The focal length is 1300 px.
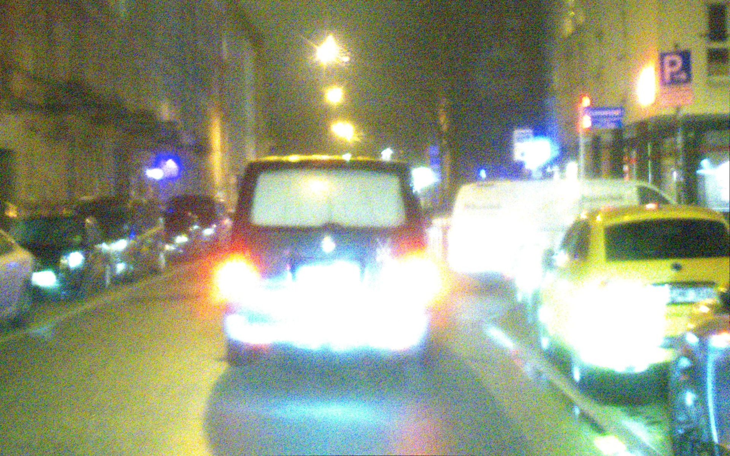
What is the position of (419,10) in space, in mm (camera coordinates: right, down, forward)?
(2303, -8535, 52508)

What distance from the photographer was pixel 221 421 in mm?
9144

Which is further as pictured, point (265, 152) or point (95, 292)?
point (95, 292)

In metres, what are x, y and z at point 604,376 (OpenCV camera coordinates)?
(1.90, 1.20, 10.26)

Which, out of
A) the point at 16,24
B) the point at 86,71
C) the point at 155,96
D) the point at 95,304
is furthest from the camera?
the point at 155,96

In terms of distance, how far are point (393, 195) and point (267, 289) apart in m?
1.32

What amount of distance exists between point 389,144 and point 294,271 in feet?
4.34

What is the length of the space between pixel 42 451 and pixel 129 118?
37.1 metres

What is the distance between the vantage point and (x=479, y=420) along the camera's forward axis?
30.8ft

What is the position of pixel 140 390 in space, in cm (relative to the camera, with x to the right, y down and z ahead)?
(-178, 133, 1040)

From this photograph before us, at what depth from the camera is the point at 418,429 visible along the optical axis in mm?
8950

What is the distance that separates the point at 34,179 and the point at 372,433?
1137 inches

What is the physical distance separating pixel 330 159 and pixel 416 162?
74 cm

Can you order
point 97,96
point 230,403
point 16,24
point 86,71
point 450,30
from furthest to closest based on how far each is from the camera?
1. point 450,30
2. point 86,71
3. point 97,96
4. point 16,24
5. point 230,403

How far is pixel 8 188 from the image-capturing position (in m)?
34.7

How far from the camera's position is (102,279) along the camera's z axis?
2281 centimetres

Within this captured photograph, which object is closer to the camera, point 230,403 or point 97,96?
point 230,403

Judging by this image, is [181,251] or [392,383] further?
[181,251]

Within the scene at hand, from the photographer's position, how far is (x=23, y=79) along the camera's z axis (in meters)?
32.7

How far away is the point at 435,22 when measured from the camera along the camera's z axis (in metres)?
51.9

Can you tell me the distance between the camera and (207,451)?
26.5ft

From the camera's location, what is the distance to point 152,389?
10.9 m

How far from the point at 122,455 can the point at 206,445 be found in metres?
0.57
